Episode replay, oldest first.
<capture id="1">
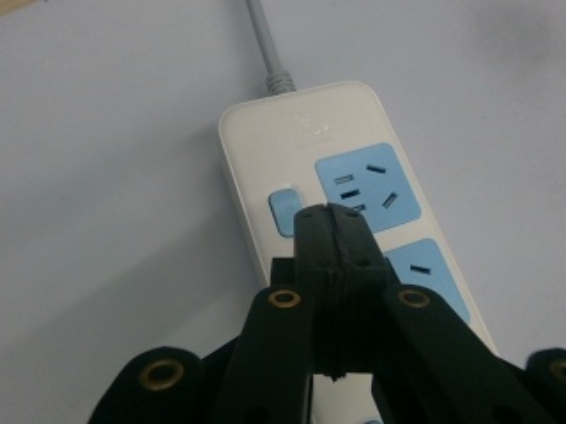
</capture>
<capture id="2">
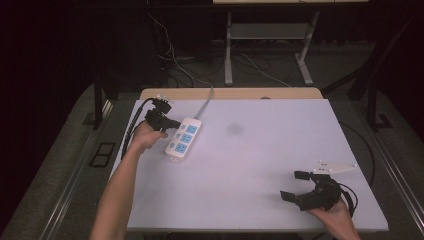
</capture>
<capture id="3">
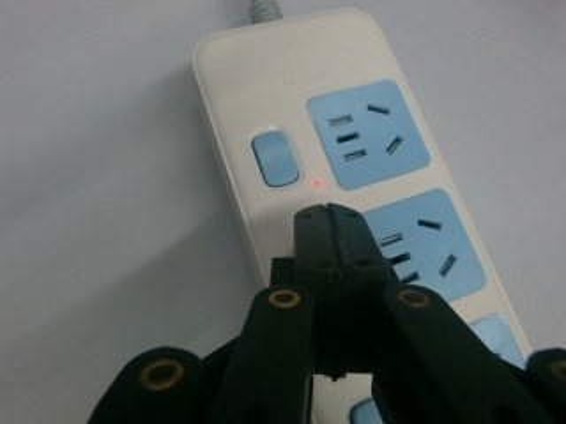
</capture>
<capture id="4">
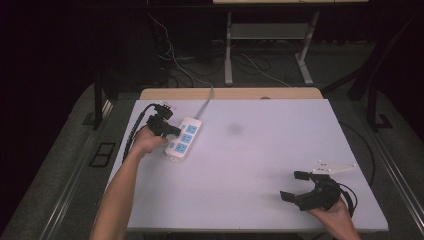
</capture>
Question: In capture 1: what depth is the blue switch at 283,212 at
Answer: About 14.2 centimeters from the camera.

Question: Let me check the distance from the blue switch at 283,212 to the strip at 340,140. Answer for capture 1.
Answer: About 3.9 centimeters, straight-line.

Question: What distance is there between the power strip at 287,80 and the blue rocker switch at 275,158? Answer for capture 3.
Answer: My estimate is 2.8 centimeters.

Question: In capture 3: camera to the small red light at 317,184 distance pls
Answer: 11.9 centimeters.

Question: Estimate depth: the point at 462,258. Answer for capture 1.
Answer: Somewhere near 17.6 centimeters.

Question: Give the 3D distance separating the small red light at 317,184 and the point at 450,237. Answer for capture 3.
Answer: Straight line: 4.5 centimeters.

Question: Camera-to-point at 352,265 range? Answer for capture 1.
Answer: It's roughly 7.8 centimeters from the lens.

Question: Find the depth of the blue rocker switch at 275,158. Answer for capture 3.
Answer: Close to 12.0 centimeters.

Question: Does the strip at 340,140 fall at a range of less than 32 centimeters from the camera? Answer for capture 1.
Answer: Yes

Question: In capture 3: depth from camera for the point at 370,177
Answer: Somewhere near 12.2 centimeters.

